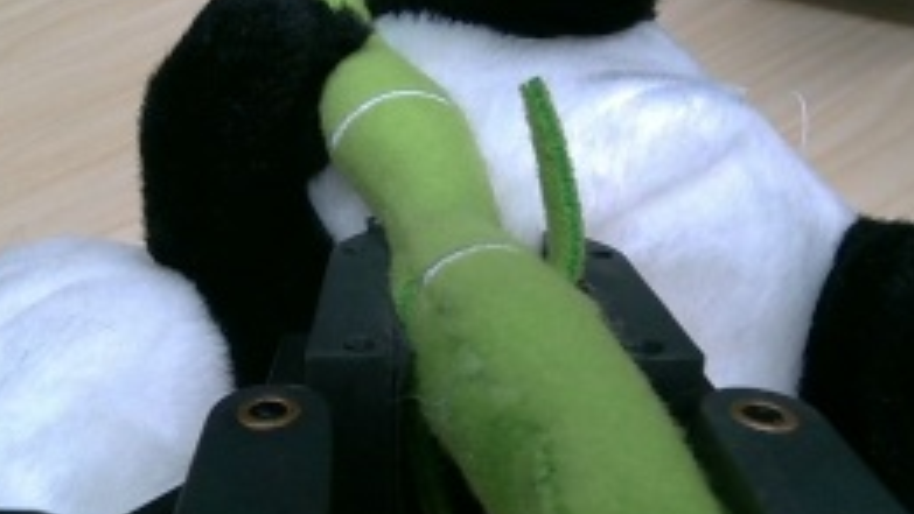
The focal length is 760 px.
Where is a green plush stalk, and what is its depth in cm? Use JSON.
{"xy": [548, 417], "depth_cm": 6.6}
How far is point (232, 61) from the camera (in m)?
0.113
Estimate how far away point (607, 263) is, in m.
0.098
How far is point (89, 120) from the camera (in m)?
0.313
